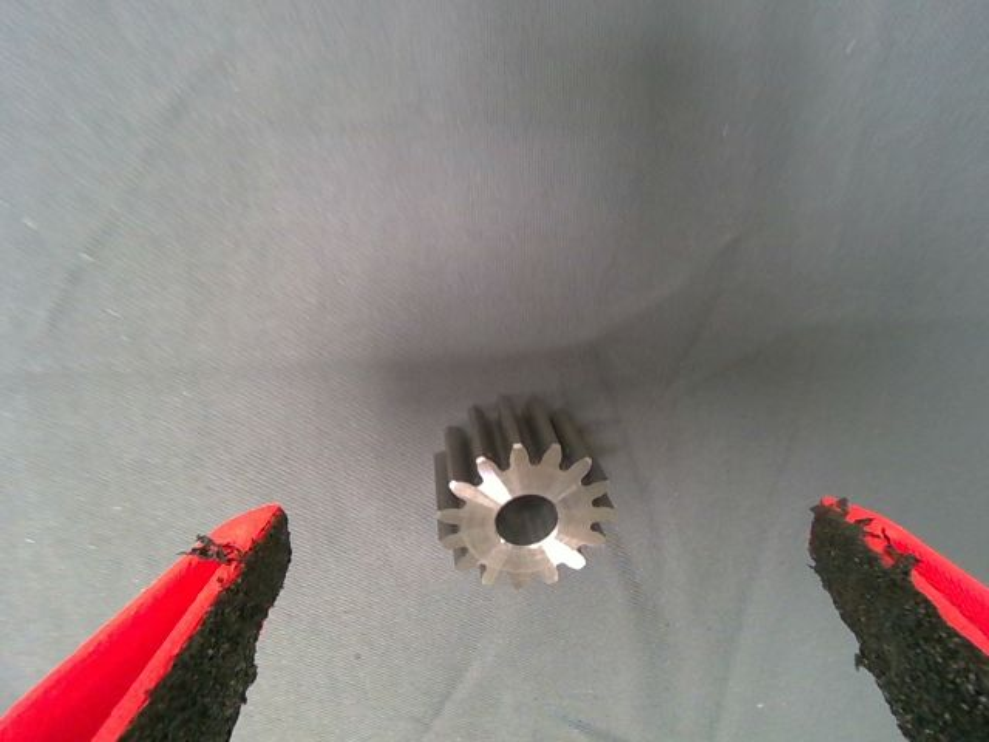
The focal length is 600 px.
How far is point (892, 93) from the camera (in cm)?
14.3
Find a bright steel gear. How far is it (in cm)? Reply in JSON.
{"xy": [523, 501], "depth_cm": 14.9}
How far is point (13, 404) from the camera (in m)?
0.141
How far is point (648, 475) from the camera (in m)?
0.172
